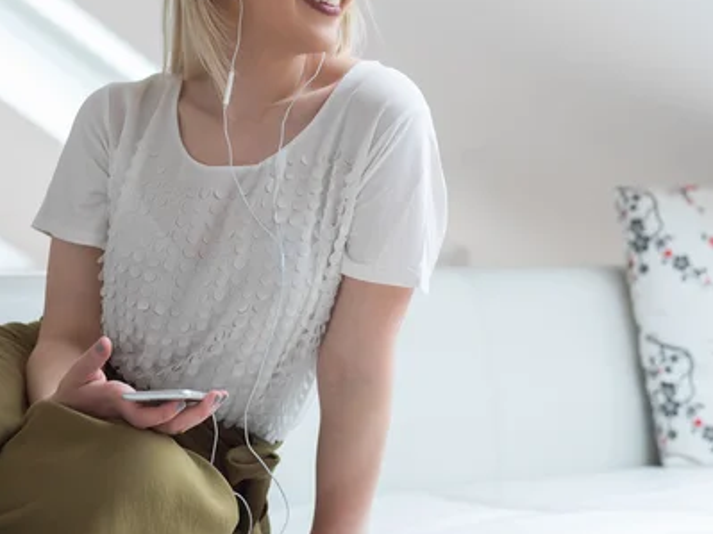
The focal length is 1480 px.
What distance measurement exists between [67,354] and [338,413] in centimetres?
30

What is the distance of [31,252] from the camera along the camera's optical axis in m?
3.79

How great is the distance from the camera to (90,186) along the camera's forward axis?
1.70 m

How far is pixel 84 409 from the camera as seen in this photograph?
1.39 m

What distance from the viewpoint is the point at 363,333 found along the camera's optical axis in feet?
5.16

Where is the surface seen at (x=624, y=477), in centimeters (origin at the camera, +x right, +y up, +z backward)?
(41, -32, -228)

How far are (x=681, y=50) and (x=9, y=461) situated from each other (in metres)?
1.53

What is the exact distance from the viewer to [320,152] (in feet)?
5.19

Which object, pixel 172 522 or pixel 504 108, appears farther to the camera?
pixel 504 108

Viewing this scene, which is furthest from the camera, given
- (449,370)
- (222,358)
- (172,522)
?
(449,370)

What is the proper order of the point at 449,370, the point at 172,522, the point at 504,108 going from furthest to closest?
the point at 504,108 → the point at 449,370 → the point at 172,522

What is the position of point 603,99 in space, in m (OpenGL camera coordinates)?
(0.45, 0.31, -2.72)

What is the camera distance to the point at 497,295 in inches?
95.3

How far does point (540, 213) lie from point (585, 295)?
580 mm

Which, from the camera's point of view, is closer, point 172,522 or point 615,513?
point 172,522

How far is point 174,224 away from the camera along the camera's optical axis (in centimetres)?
161

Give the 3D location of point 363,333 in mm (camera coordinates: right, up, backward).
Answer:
(8, -70, -1574)

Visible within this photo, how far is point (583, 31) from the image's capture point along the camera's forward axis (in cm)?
253

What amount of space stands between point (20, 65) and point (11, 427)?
2.14 meters

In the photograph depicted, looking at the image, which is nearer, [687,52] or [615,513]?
[615,513]

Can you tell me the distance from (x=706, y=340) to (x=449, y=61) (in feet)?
2.33

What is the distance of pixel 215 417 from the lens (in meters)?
1.63

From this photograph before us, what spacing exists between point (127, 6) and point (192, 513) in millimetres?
1691
